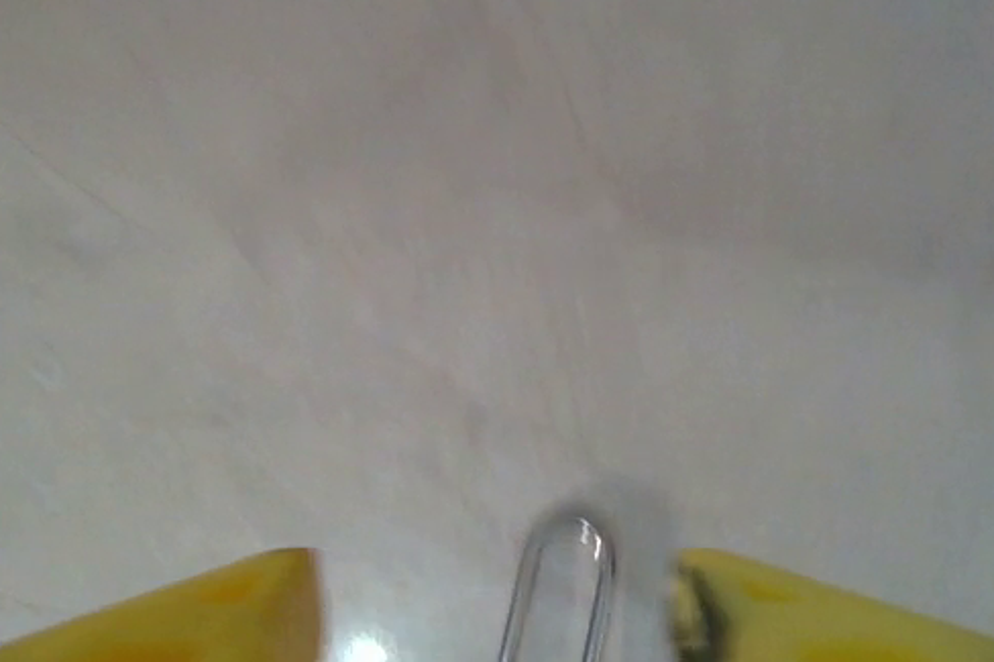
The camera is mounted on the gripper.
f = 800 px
left or right the silver shackle @ (597, 616): right
TCP to the silver shackle @ (597, 616) along tool axis (m): 0.079
